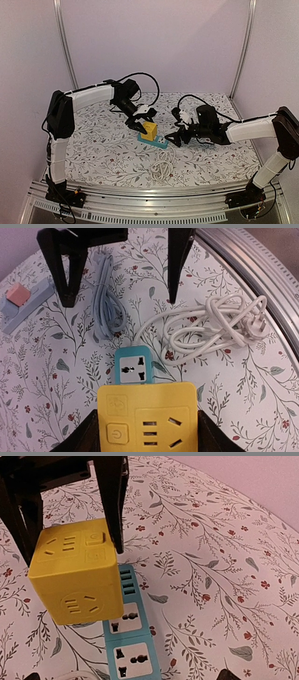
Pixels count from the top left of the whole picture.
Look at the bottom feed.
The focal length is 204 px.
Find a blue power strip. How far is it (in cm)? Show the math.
Pixel: (129, 645)
Edges: (103, 633), (149, 626)
Size in pixels = sqrt((149 - 103)^2 + (633 - 626)^2) = 47 px
Real size ≈ 4.8 cm
Distance from the camera = focal length * real size / size in pixels = 204 * 4.8 / 47 = 20.8 cm
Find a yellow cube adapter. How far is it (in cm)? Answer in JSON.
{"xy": [75, 576], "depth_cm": 12.2}
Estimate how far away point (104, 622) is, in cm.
21.7
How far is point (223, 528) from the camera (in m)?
0.355
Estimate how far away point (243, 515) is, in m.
0.384
